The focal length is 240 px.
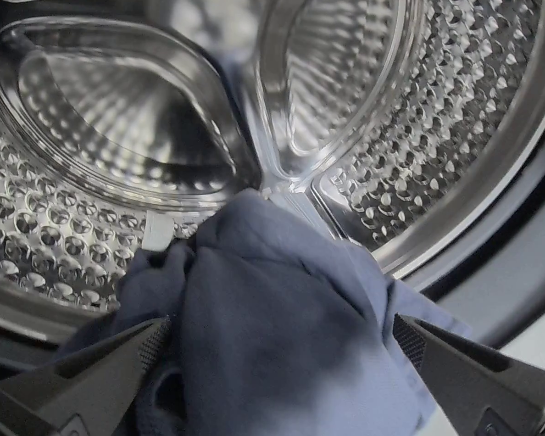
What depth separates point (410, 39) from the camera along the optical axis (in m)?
0.208

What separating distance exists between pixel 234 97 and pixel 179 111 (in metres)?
0.062

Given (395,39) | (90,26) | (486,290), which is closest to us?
(486,290)

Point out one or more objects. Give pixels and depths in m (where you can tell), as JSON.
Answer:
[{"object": "drum", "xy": [112, 105], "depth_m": 0.200}, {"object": "blue garment", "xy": [277, 361]}]

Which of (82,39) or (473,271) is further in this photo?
(82,39)

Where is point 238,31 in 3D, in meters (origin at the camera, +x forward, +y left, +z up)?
(0.187, 0.033, 0.176)

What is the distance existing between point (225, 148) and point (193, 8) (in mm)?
158

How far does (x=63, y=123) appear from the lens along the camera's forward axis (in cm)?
18.7

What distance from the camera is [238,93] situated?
0.230 m

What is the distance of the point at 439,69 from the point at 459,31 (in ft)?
0.154

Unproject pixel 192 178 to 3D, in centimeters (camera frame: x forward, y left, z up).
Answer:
(29.5, 10.3, 5.0)

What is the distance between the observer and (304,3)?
179 millimetres

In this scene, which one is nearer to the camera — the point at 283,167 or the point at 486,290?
the point at 486,290

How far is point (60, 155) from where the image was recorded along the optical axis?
193mm

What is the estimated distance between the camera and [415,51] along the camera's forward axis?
0.693ft

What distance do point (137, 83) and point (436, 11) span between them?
327 mm

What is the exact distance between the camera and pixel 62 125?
0.613 feet

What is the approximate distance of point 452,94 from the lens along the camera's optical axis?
190 mm
